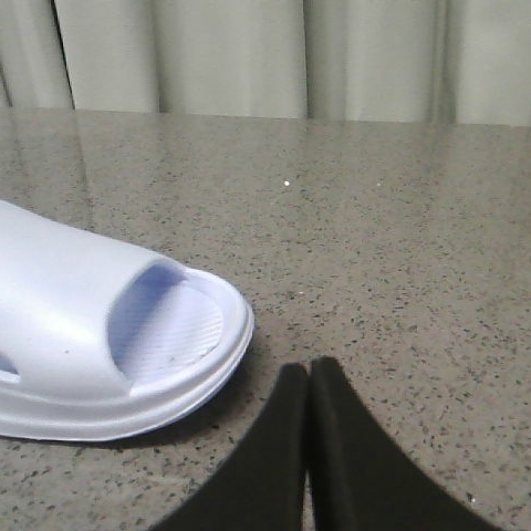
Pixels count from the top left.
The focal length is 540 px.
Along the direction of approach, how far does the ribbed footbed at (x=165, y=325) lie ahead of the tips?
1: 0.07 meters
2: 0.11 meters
2
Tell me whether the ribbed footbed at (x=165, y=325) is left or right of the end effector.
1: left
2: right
1
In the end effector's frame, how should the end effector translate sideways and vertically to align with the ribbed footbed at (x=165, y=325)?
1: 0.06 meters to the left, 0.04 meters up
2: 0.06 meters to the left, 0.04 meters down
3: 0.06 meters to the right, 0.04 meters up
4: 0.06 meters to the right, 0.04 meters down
2
